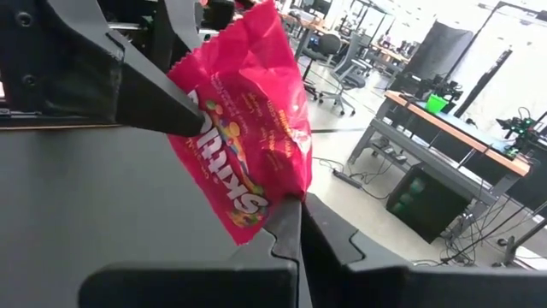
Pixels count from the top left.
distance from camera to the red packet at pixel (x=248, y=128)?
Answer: ~10.9 cm.
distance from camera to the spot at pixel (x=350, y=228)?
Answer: ~7.4 cm.
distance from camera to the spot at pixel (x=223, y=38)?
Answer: ~10.7 cm.
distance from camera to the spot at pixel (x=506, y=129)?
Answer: ~247.9 cm.
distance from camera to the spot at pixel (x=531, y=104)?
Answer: ~283.0 cm.
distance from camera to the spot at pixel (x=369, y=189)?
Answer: ~264.6 cm.
